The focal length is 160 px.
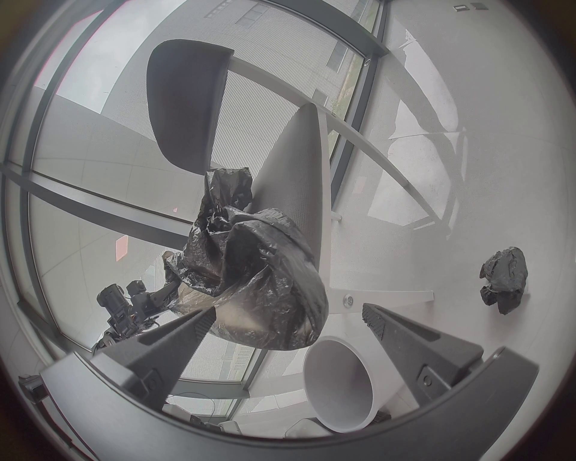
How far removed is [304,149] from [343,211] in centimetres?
55.8

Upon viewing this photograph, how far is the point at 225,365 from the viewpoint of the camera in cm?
102.4

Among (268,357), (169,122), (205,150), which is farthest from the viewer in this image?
(268,357)

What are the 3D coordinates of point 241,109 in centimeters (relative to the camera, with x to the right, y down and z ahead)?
(-22.3, -60.9, 63.5)

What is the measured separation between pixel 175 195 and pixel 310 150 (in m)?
0.686

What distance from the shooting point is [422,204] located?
376 mm

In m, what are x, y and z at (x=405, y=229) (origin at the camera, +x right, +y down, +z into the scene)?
(0.373, -0.007, 0.415)

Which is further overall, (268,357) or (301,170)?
(268,357)

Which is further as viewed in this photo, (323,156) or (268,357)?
(268,357)

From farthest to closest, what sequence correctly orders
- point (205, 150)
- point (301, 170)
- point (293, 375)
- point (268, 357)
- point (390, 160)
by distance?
point (268, 357) > point (293, 375) > point (390, 160) > point (205, 150) > point (301, 170)

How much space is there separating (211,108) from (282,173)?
25.6cm

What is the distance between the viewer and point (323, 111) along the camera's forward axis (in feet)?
0.791

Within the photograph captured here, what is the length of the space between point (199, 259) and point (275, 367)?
41.91 inches

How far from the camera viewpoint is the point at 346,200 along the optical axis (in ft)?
2.260

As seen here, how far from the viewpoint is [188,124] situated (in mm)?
296

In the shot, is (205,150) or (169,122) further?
(205,150)

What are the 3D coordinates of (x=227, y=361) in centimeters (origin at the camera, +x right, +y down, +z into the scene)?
(-50.0, 109.4, 101.8)

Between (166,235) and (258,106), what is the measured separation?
725mm

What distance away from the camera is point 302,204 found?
0.154m

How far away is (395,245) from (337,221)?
1.017 feet

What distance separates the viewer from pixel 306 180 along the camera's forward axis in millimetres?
162

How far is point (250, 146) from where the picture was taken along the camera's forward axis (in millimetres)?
693

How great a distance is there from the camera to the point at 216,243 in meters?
0.231
